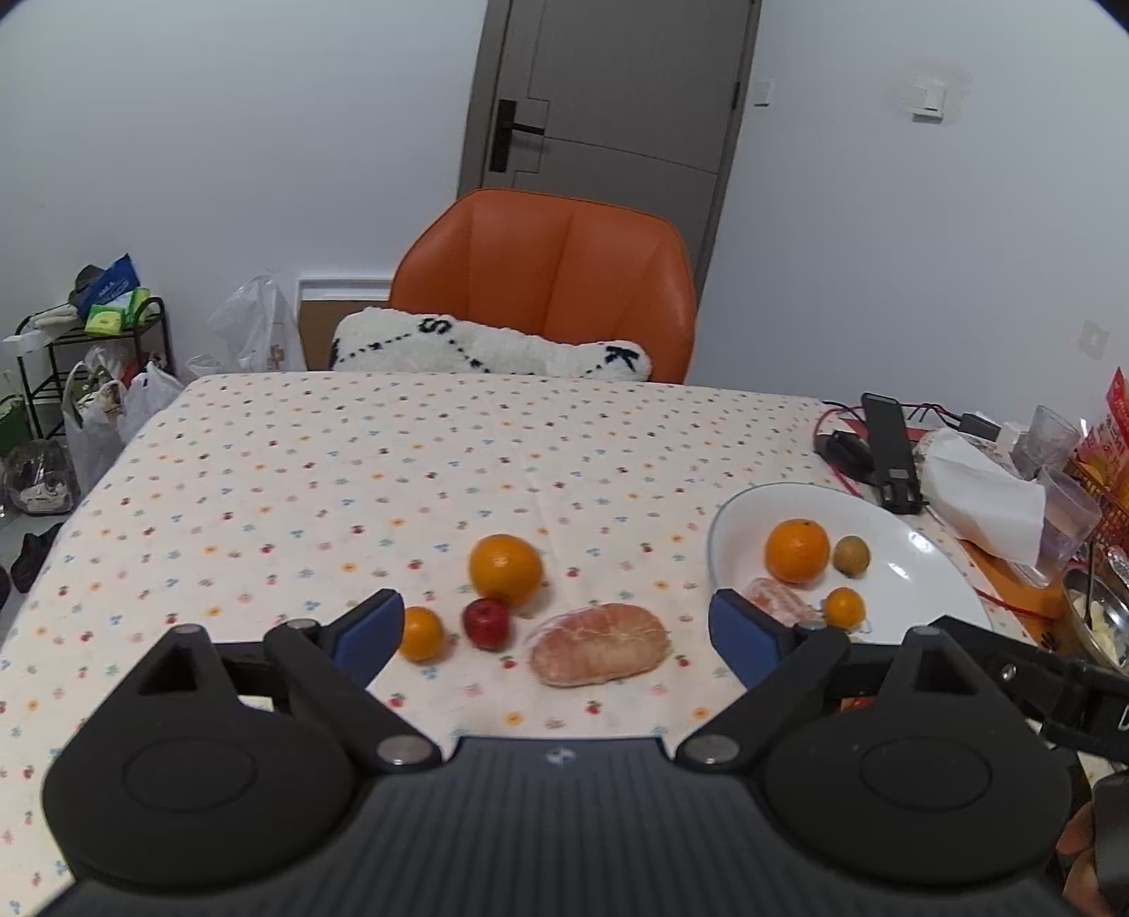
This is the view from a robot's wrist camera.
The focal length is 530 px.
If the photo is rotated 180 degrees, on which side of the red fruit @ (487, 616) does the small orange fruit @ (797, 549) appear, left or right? Left.
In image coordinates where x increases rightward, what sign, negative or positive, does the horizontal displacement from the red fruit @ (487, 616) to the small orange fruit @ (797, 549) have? Positive.
